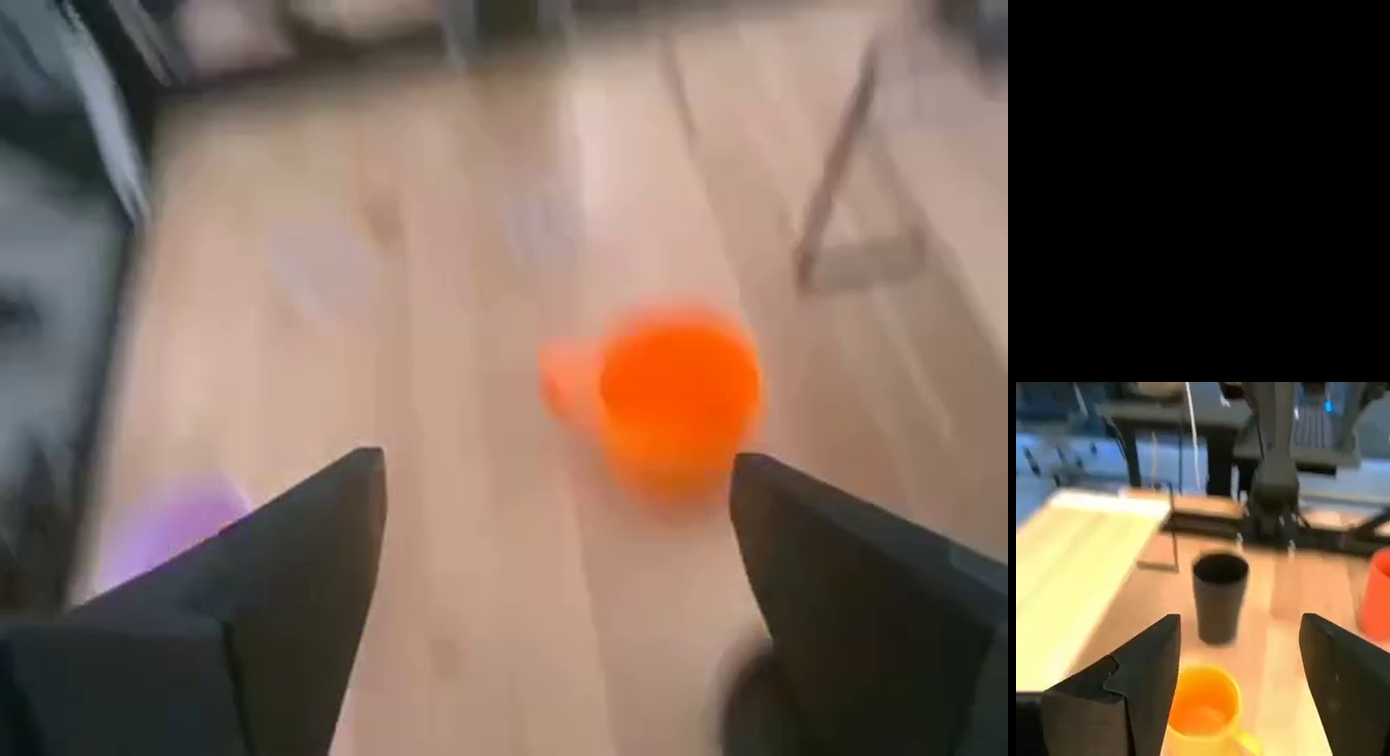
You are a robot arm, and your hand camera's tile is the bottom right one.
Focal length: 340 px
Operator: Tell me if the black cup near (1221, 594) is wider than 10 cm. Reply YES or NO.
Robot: NO
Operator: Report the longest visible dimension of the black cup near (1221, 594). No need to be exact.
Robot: 14 cm
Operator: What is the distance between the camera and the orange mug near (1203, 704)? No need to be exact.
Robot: 42 cm
